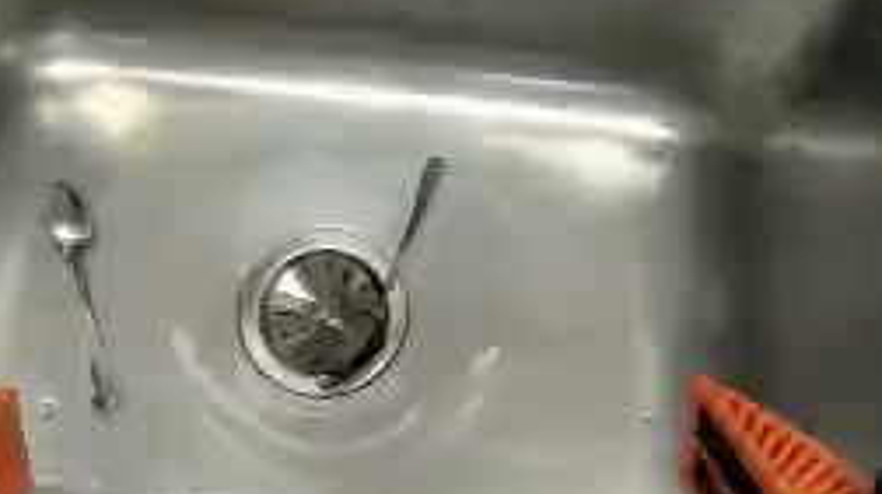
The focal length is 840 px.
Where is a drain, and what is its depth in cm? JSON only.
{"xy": [320, 317], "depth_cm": 54.3}
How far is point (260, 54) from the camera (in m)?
0.574
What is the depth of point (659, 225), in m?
0.537
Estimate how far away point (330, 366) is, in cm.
52.9
